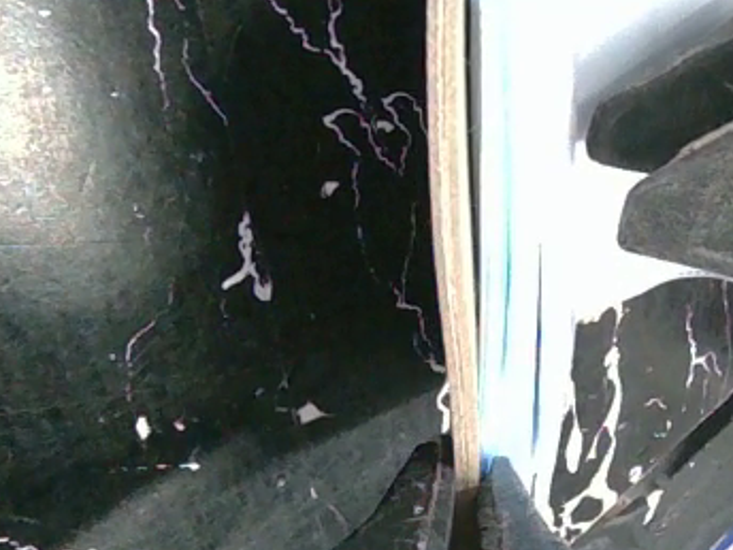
Pixel (x=88, y=271) — depth? Tell me briefly.
=> Looks like 13.8 centimeters.
Tell me the distance from the viewpoint to pixel (x=314, y=465). Tell me briefly.
=> Roughly 18.0 centimeters from the viewpoint.
Depth to pixel (x=288, y=484), please. Tell me briefly.
=> Roughly 17.7 centimeters from the viewpoint.
